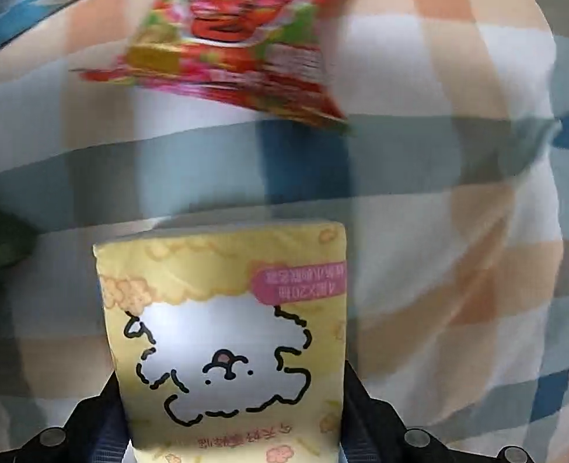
In terms of depth, which comes first from the camera: the yellow tissue pack at column 224, row 344 or pixel column 418, row 251?
the yellow tissue pack at column 224, row 344
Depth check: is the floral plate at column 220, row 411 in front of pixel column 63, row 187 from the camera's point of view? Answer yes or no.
I don't see a floral plate.
